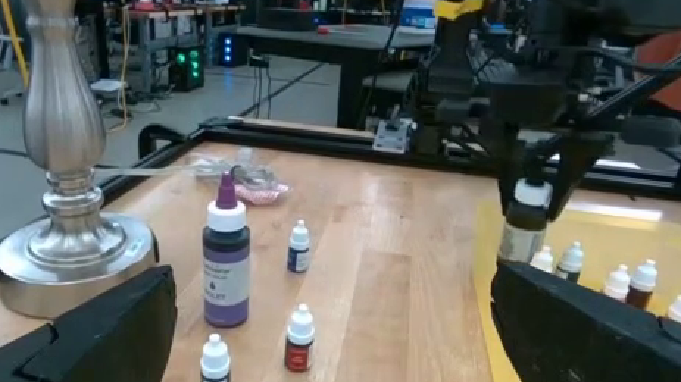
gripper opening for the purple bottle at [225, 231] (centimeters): 3.2
